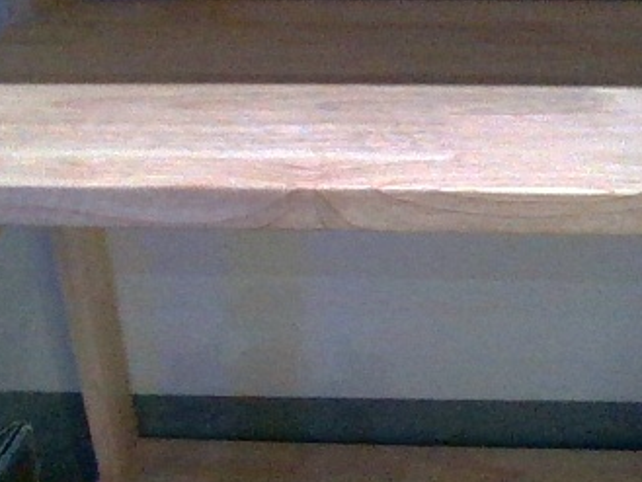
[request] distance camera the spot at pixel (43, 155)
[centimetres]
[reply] 28.8 cm.
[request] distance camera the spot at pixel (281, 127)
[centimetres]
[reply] 31.3 cm.
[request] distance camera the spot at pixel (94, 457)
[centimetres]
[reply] 71.5 cm.
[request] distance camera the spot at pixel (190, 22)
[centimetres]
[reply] 46.2 cm.
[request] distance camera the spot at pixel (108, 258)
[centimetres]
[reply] 64.4 cm.
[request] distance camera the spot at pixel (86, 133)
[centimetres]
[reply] 30.6 cm.
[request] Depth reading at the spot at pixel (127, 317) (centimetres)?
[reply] 67.4 cm.
